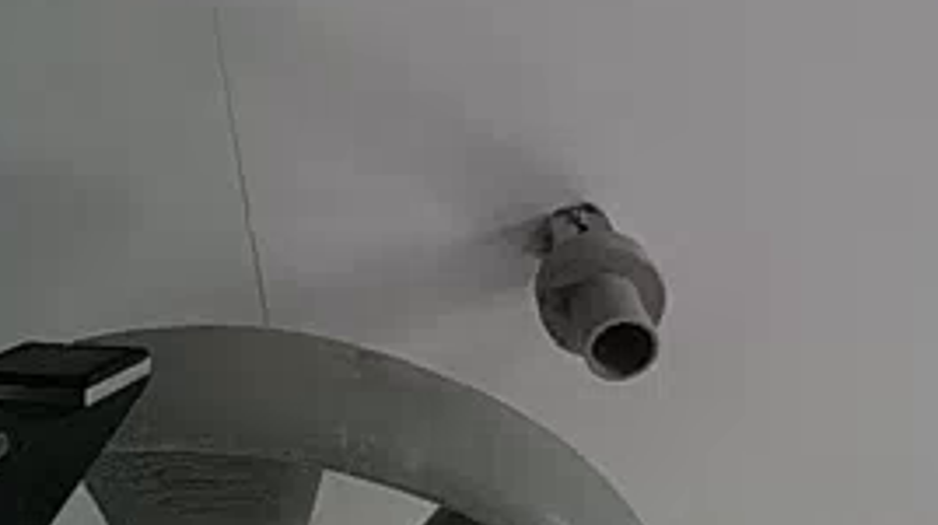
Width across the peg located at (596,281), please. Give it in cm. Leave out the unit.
7
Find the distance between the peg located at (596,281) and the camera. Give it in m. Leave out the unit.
0.38
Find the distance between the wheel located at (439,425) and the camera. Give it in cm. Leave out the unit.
19
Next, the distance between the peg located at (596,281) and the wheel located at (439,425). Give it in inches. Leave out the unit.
8
